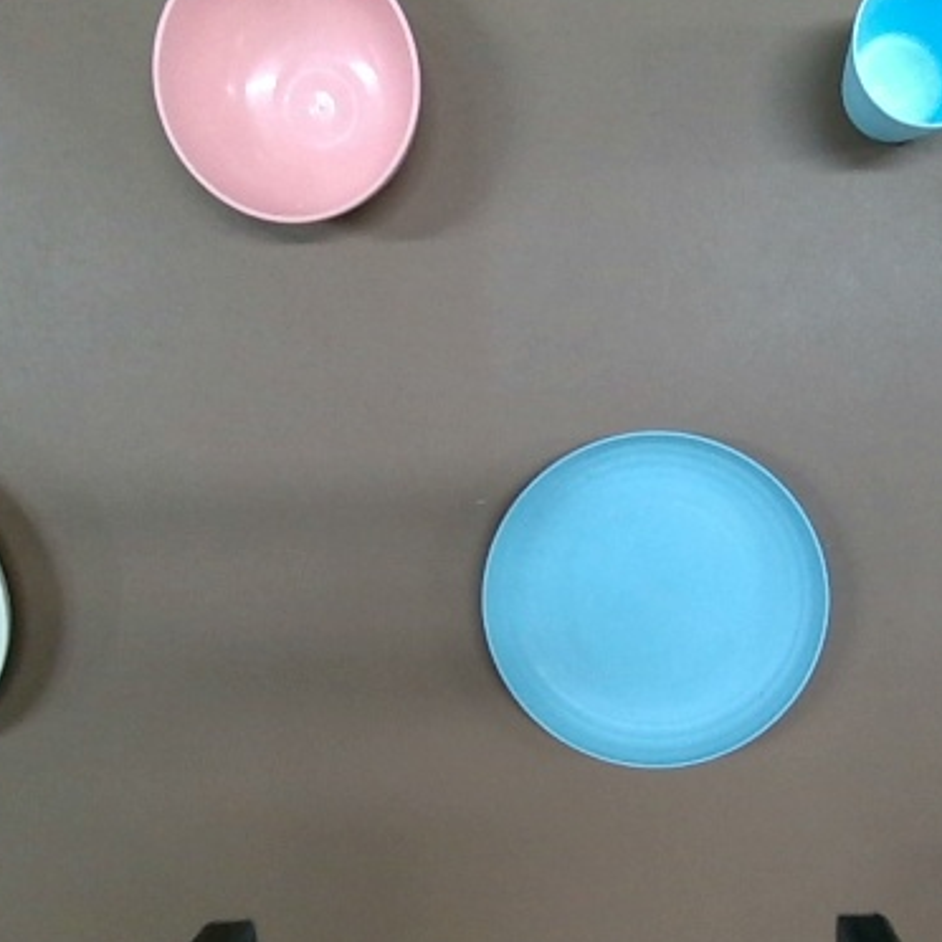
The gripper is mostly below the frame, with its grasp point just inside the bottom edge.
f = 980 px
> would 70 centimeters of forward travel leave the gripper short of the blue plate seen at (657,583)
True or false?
False.
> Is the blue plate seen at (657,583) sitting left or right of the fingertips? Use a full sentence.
In the photo, the blue plate seen at (657,583) is found to the right of the gripper.
